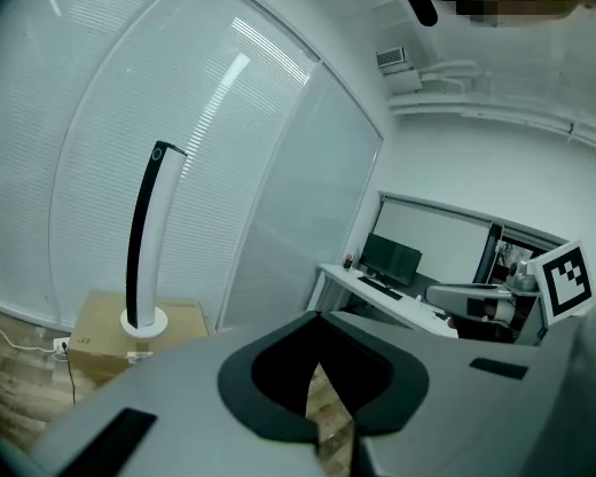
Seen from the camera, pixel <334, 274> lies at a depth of 157 cm.
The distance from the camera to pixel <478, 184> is 113 cm.
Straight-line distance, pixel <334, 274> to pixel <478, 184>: 175 cm.
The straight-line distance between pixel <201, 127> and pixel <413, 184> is 205 cm.
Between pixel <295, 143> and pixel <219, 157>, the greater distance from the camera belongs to pixel <295, 143>.
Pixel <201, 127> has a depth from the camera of 79 cm.
